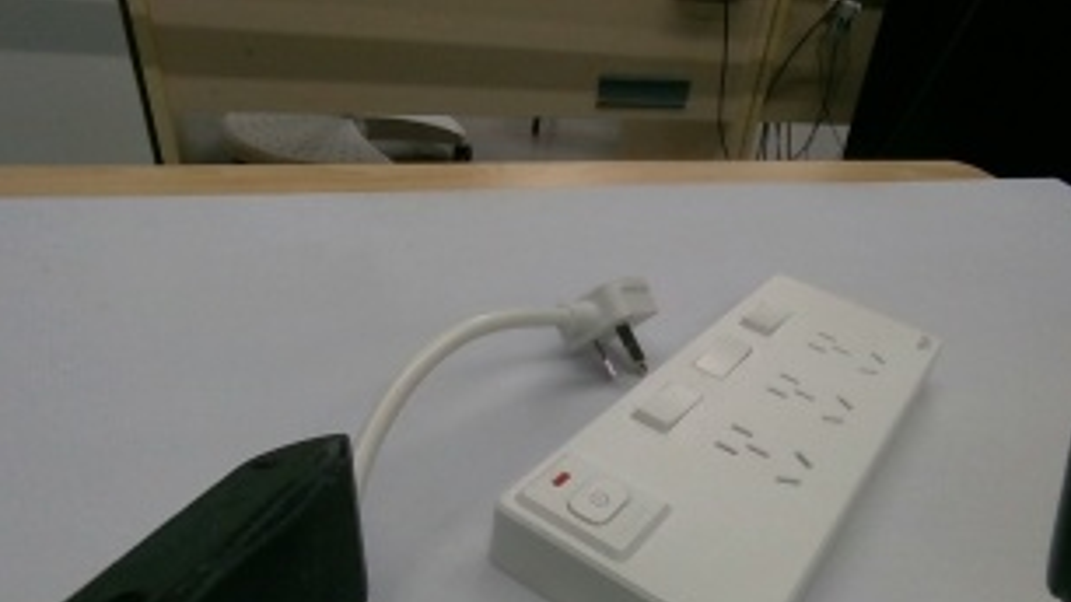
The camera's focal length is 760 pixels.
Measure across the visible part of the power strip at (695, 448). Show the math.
Real span: about 8.4 cm
Opposite edges: (617, 404), (837, 528)
Apparent span = sqrt((837 - 617)^2 + (528 - 404)^2) = 253 px
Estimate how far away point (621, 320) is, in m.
0.303
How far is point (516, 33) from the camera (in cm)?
140.2
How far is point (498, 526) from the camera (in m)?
0.224
